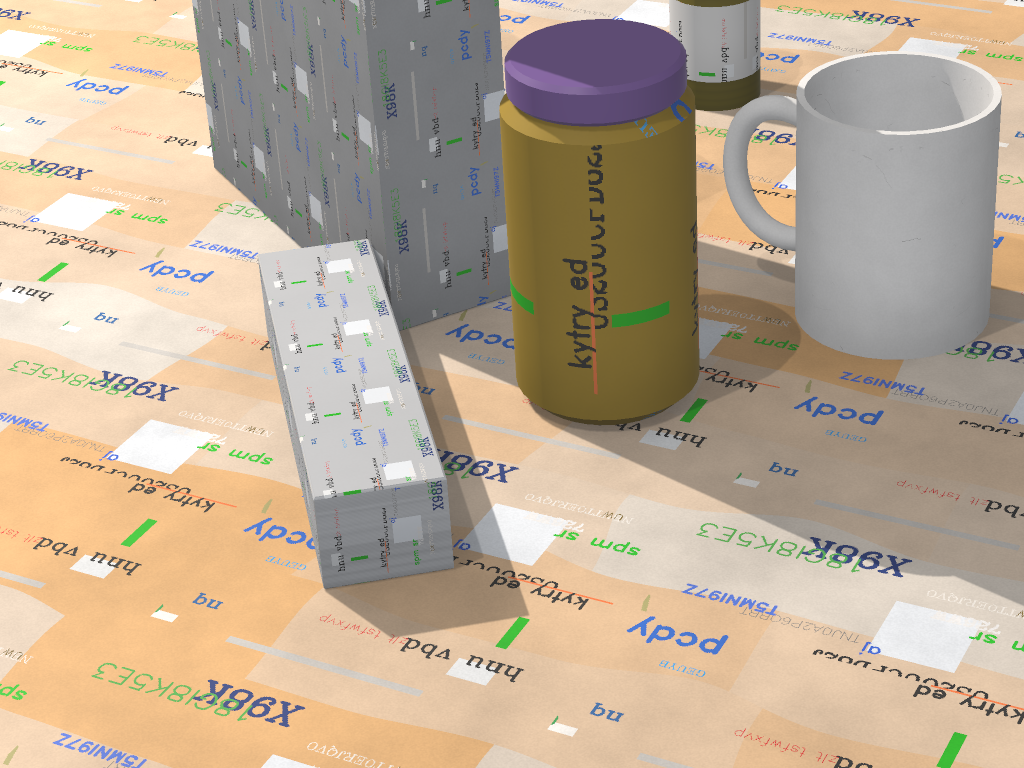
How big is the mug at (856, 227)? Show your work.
Real size ≈ 12.0 cm
Opposite edges: (849, 353), (866, 53)
Size in the image = √((866 − 849)² + (353 − 53)²) = 300 px
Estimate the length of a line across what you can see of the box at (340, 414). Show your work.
Real size ≈ 4.8 cm
Opposite edges: (288, 426), (419, 397)
Size in the image = √((419 − 288)² + (426 − 397)²) = 134 px
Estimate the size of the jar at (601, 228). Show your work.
Real size ≈ 15.1 cm
Opposite edges: (593, 19), (610, 424)
Size in the image = √((610 − 593)² + (424 − 19)²) = 405 px
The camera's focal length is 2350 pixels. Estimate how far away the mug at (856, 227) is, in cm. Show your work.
Depth = focal length × real size / size in the image = 2350 × 12.0 / 300 = 94.0 cm
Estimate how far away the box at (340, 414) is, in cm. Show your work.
Depth = focal length × real size / size in the image = 2350 × 4.8 / 134 = 84.2 cm
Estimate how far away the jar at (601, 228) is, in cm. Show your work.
Depth = focal length × real size / size in the image = 2350 × 15.1 / 405 = 87.6 cm
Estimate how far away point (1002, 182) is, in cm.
104.9
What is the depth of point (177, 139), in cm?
113.7
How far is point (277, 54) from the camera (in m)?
0.986
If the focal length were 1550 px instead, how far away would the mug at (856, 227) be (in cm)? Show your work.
Depth = focal length × real size / size in the image = 1550 × 12.0 / 300 = 62.0 cm
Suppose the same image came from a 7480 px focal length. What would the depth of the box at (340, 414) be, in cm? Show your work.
Depth = focal length × real size / size in the image = 7480 × 4.8 / 134 = 267.9 cm
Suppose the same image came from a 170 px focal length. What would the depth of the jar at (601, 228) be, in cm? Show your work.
Depth = focal length × real size / size in the image = 170 × 15.1 / 405 = 6.3 cm
